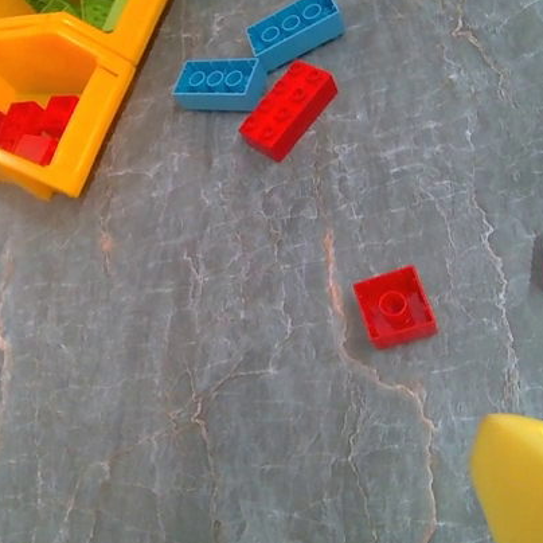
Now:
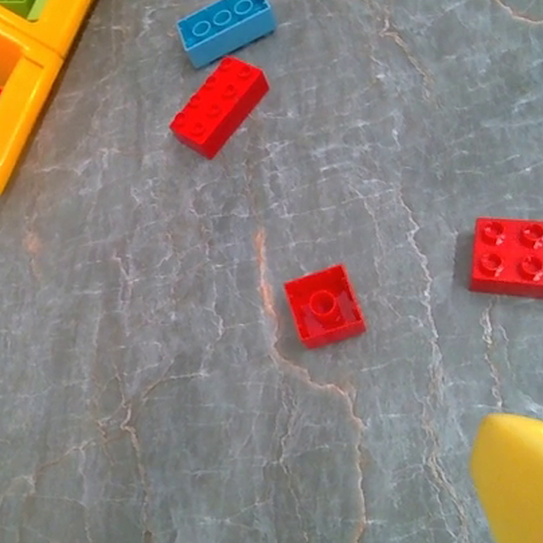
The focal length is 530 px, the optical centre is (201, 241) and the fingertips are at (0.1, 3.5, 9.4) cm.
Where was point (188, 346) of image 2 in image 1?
[257, 343]
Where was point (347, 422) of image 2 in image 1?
[417, 423]
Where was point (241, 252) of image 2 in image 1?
[309, 252]
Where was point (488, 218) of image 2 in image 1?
out of view
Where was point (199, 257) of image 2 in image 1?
[268, 257]
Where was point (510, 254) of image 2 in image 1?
out of view
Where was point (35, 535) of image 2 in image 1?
[110, 518]
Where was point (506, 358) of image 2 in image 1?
out of view
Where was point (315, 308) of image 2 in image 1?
[384, 308]
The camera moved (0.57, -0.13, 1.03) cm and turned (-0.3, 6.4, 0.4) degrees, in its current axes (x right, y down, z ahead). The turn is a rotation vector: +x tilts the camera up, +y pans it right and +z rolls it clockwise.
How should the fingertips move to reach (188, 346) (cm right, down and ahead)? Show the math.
In image 1: (257, 343)
Lens distortion: small
With the camera's turn undone = (257, 343) rotated by (0.3, -6.4, -0.4) degrees = (198, 339)
Disparity in x = 198 − 188 = 10 px
Pixels from centre = 198 − 201 = -3 px
Depth = (focal length × move right − pixels from centre × move ahead) ÷ disparity = (530 × 0.57 − (-3) × 1.03) ÷ 10 = (302.1 − (-3.09)) ÷ 10 = 305.19 ÷ 10 = 30.5 cm
Right of the camera = (x − centre x) × depth ÷ focal length = (188 − 201) × 30.5 ÷ 530 = -0.7 cm
Down from the camera = (y − centre y) × depth ÷ focal length = (346 − 241) × 30.5 ÷ 530 = 6.0 cm
Offset = (right, down, depth) − fingertips = (-0.7, 6.0, 30.5) − (0.1, 3.5, 9.4) = (-0.8, 2.5, 21.1) cm
Between the fingers? no
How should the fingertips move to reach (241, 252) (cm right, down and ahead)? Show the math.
In image 1: (309, 252)
Lens distortion: small
With the camera's turn undone = (309, 252) rotated by (0.3, -6.4, -0.4) degrees = (249, 249)
Disparity in x = 249 − 241 = 8 px, too small to triangulate
Depth ≈ 31.3 cm
Right of the camera = (x − centre x) × depth ÷ focal length = (241 − 201) × 31.3 ÷ 530 = 2.4 cm
Down from the camera = (y − centre y) × depth ÷ focal length = (252 − 241) × 31.3 ÷ 530 = 0.6 cm
Offset = (right, down, depth) − fingertips = (2.4, 0.6, 31.3) − (0.1, 3.5, 9.4) = (2.3, -2.9, 21.9) cm
Between the fingers? no
